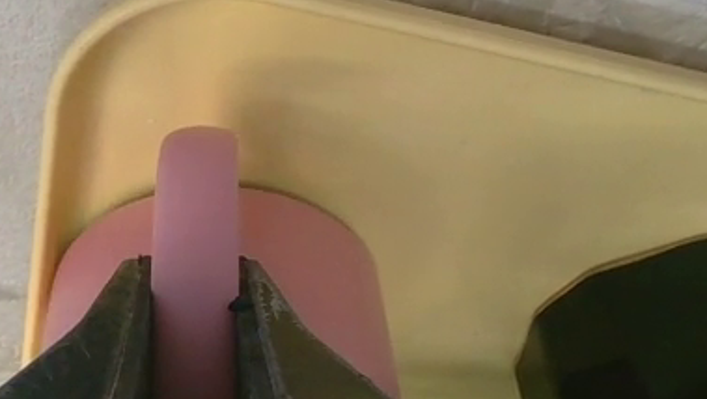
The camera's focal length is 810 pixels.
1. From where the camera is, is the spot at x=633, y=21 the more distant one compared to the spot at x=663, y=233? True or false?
False.
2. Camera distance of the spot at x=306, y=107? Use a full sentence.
The spot at x=306, y=107 sits 16.8 centimeters from the camera.
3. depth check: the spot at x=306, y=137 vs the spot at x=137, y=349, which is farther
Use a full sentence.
Depth comparison of the spot at x=306, y=137 and the spot at x=137, y=349: the farther is the spot at x=306, y=137.
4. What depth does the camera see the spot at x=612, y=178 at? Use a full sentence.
The photo places the spot at x=612, y=178 at a depth of 18.8 centimeters.
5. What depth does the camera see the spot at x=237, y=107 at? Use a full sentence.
The depth at the spot at x=237, y=107 is 16.6 centimeters.
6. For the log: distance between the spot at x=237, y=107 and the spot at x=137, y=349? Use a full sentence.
The distance from the spot at x=237, y=107 to the spot at x=137, y=349 is 8.0 centimeters.
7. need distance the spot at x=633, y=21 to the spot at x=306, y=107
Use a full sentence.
Measured in 3D, the distance from the spot at x=633, y=21 to the spot at x=306, y=107 is 6.3 centimeters.
